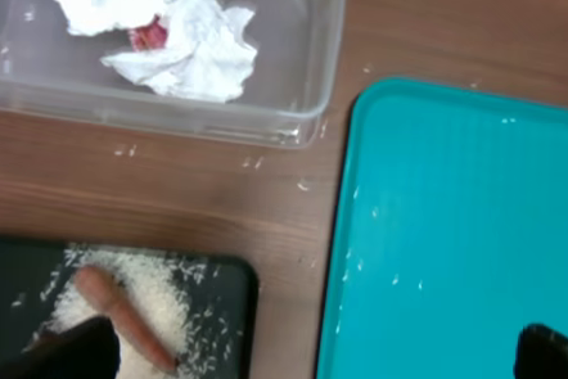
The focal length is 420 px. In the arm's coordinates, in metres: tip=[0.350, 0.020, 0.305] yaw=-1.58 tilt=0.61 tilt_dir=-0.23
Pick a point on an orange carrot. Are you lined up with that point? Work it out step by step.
Orange carrot: pixel (95, 284)
Where the gripper would land, going straight down: (268, 269)
Error right in the image ~ -0.146 m
Error up in the image ~ -0.012 m
Image right, in the arm's axes = (cos(yaw), sin(yaw)) = (cos(-1.58), sin(-1.58)) = (-0.009, -1.000)
Image up, in the arm's axes = (-sin(yaw), cos(yaw)) = (1.000, -0.009)
Move = error right * image right + error up * image up = -0.146 * (-0.009, -1.000) + (-0.012) * (1.000, -0.009) = (-0.011, 0.146) m
Goal = tip + move = (0.350, 0.020) + (-0.011, 0.146) = (0.339, 0.166) m
Distance to move = sqrt((-0.011)**2 + 0.146**2) = 0.146 m
Lined up (within 0.02 m)? 0.146 >= 0.02, so no
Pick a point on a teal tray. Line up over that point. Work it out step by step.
Teal tray: pixel (476, 247)
Where the gripper would land, going straight down: (268, 269)
Error right in the image ~ 0.211 m
Error up in the image ~ 0.024 m
Image right, in the arm's axes = (cos(yaw), sin(yaw)) = (cos(-1.58), sin(-1.58)) = (-0.009, -1.000)
Image up, in the arm's axes = (-sin(yaw), cos(yaw)) = (1.000, -0.009)
Move = error right * image right + error up * image up = 0.211 * (-0.009, -1.000) + 0.024 * (1.000, -0.009) = (0.022, -0.211) m
Goal = tip + move = (0.350, 0.020) + (0.022, -0.211) = (0.372, -0.191) m
Distance to move = sqrt(0.022**2 + (-0.211)**2) = 0.212 m
Lined up before the move (within 0.02 m)? 0.212 >= 0.02, so no
